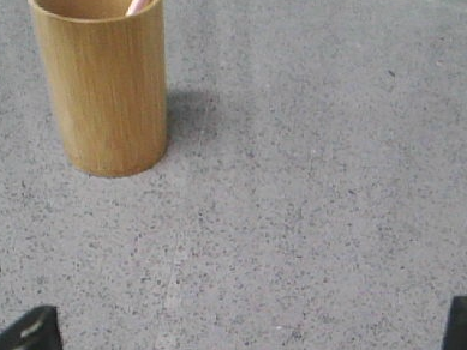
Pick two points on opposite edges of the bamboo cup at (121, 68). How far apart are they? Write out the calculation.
Physical size ≈ 7.6 cm
Edges: (46, 72), (163, 66)
Size in the image = √((163 − 46)² + (72 − 66)²) = 117 px
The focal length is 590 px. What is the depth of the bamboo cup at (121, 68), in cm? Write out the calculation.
Distance from the camera = focal length × physical size / size in the image = 590 × 7.6 / 117 = 38.3 cm
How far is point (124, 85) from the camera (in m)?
0.383
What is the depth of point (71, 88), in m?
0.383
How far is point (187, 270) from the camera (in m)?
0.383
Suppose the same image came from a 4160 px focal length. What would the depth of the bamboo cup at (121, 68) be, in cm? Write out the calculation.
Distance from the camera = focal length × physical size / size in the image = 4160 × 7.6 / 117 = 270.2 cm
